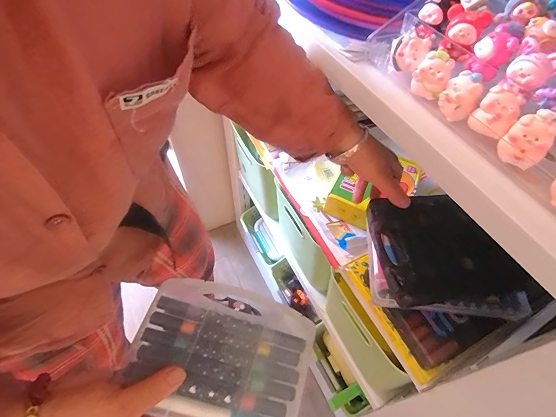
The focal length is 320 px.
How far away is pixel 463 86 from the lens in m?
0.233

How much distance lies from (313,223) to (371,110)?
244 millimetres

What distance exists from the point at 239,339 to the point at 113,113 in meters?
0.222

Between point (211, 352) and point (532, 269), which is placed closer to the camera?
point (532, 269)

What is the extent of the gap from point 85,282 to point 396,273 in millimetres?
334

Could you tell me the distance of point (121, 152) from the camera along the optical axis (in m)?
0.234

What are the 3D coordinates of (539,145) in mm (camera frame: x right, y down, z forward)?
(182, -44, 201)

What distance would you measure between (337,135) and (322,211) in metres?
0.197

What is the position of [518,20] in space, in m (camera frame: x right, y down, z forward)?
(0.202, -0.158, 0.245)

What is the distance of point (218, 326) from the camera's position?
0.314 m

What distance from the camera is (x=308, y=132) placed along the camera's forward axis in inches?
13.67

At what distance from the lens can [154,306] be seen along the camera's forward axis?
319 mm

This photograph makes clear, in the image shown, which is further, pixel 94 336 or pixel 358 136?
pixel 94 336

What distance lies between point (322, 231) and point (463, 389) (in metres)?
0.267

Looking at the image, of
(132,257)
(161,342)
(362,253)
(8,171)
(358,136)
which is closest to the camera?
(8,171)

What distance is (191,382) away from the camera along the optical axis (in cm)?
29.0

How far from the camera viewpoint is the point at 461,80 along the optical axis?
23.6cm

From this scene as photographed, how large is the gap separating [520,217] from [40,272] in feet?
1.105

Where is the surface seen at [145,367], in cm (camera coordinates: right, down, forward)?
(-11.5, 14.1, 29.3)

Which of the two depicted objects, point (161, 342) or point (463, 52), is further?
point (161, 342)

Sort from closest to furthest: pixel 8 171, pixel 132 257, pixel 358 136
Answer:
1. pixel 8 171
2. pixel 358 136
3. pixel 132 257

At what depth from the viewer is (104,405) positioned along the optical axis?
255mm

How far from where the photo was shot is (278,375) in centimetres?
30.2
